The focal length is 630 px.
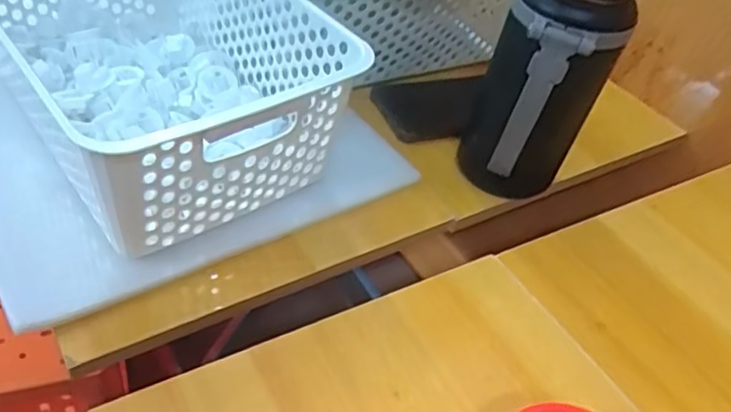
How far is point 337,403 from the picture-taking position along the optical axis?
0.374 m

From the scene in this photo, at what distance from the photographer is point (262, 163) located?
1.341ft

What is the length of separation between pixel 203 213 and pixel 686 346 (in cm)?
33.7

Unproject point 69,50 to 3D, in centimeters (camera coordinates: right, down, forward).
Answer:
(-24.4, -12.8, 49.0)

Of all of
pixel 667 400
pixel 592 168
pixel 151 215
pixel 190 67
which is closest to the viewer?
pixel 151 215

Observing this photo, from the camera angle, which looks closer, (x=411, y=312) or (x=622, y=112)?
(x=411, y=312)

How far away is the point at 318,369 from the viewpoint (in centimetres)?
38.7

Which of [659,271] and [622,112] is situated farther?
[622,112]

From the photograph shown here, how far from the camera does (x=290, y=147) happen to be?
16.44 inches

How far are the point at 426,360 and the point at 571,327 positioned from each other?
4.25 inches

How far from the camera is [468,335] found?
42.9 cm

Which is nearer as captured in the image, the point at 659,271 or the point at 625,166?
the point at 659,271

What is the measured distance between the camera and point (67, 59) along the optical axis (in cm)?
49.3

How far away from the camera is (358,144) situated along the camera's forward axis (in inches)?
20.80

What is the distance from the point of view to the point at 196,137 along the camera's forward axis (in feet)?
1.134

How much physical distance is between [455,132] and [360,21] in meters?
0.128

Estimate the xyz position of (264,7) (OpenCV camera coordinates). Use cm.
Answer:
(-8.3, -16.2, 50.2)

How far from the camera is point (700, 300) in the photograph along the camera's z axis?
1.585 feet

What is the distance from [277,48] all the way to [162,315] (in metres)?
0.233

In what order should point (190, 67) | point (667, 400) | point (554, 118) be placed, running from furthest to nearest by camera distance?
point (190, 67) > point (554, 118) > point (667, 400)

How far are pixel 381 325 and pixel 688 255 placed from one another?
0.835 feet

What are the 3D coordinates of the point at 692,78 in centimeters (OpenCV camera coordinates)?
(31.2, -12.4, 64.4)
